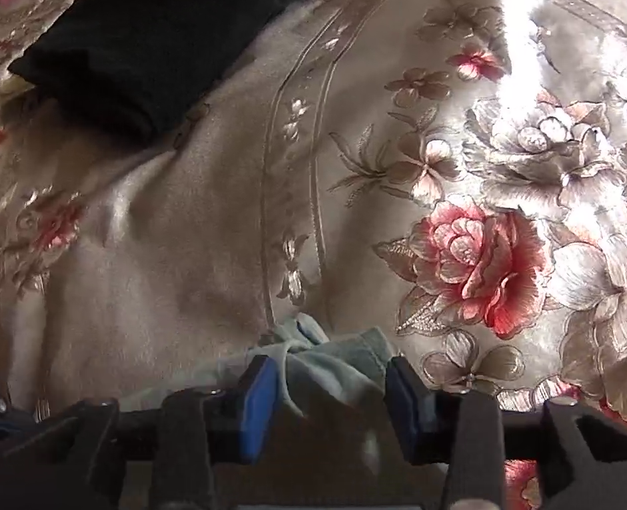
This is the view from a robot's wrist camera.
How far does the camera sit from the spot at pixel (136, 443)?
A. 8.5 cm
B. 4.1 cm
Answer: A
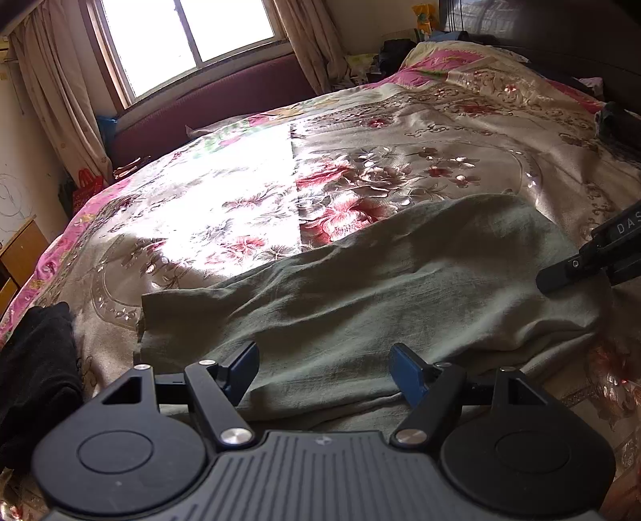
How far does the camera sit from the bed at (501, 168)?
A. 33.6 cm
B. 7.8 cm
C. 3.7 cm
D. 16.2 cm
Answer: A
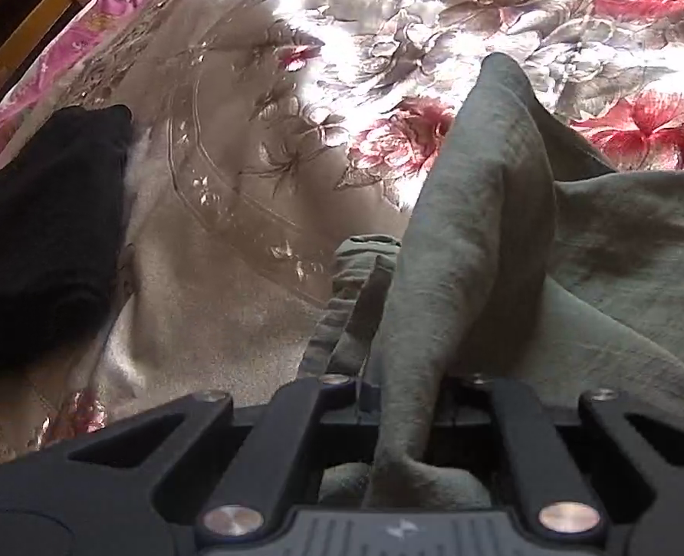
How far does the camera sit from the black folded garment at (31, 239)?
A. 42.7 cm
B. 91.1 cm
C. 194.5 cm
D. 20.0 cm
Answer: A
